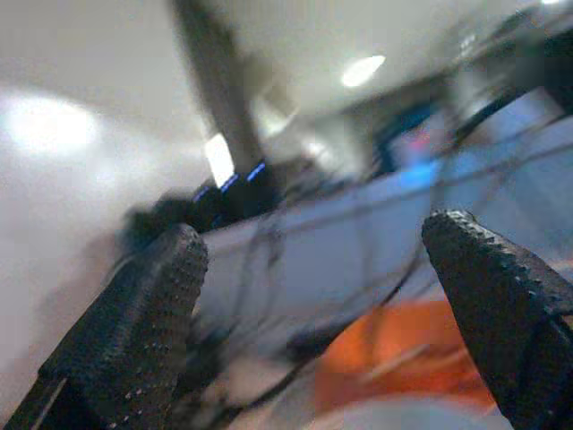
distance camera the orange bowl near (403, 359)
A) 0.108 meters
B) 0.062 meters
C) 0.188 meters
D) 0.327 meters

D) 0.327 meters

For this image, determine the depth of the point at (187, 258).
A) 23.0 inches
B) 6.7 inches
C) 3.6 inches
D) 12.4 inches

C) 3.6 inches

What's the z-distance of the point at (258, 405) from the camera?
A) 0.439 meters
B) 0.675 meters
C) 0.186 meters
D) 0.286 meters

A) 0.439 meters

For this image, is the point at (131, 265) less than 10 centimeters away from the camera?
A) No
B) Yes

B) Yes

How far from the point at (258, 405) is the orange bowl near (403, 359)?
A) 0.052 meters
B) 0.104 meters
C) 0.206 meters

C) 0.206 meters

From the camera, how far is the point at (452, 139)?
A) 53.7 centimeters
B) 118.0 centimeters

A) 53.7 centimeters

